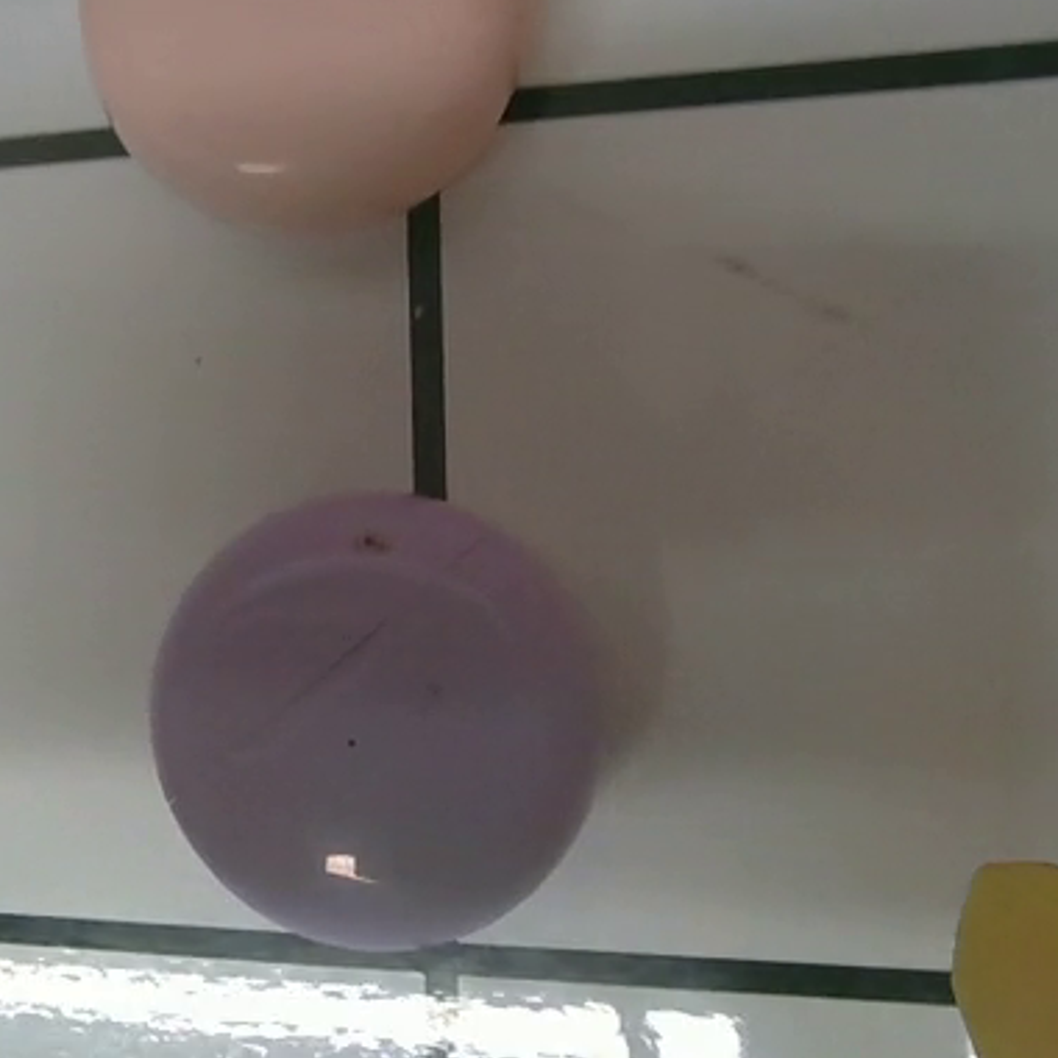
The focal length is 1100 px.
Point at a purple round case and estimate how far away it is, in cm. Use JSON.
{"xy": [371, 722], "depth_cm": 11.3}
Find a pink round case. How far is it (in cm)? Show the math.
Pixel: (302, 26)
Edge pixels: (82, 37), (527, 37)
Size in the image = 527 - 82 = 445 px
Actual size ≈ 4.8 cm
Distance = focal length · actual size / size in the image = 1100 · 4.8 / 445 = 11.9 cm
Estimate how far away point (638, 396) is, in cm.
12.3
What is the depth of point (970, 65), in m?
0.115
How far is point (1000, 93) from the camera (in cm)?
11.4
